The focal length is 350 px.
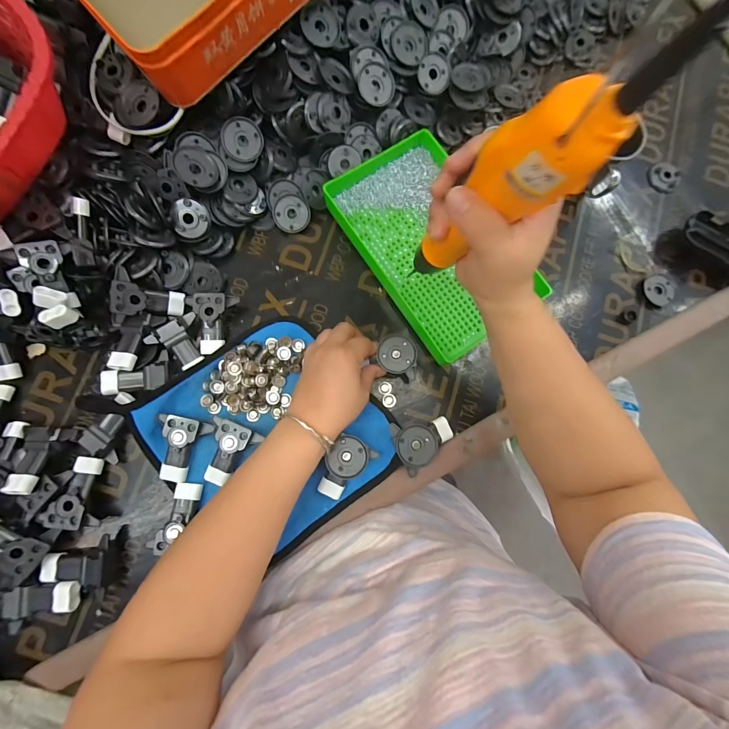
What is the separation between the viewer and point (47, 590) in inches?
13.14

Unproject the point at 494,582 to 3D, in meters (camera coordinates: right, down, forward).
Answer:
(0.094, 0.157, 0.249)

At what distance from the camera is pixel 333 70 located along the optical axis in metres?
0.385

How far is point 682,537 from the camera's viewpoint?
0.222 meters

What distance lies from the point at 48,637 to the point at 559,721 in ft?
1.453

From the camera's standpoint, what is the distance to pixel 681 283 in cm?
43.7

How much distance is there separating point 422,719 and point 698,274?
557 millimetres

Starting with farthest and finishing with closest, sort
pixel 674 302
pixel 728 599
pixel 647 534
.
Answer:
pixel 674 302, pixel 647 534, pixel 728 599

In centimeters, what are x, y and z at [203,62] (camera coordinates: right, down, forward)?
(-14.7, -27.6, 31.6)

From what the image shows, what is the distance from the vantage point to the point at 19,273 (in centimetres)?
34.5

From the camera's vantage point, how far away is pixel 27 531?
1.079 feet

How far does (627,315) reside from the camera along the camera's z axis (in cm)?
41.8

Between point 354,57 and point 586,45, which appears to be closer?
point 354,57

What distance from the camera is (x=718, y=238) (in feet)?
1.413

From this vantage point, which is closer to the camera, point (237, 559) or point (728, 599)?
point (728, 599)

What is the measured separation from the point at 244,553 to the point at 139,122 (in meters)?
0.412

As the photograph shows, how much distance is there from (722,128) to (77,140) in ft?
2.628

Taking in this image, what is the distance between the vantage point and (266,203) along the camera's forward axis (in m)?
0.407

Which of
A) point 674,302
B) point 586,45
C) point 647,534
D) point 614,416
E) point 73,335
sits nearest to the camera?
point 647,534

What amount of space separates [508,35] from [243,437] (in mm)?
588

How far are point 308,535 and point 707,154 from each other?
2.293 ft

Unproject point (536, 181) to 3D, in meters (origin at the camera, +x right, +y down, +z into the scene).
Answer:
(0.078, -0.083, 0.158)

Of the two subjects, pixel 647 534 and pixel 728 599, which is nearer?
pixel 728 599
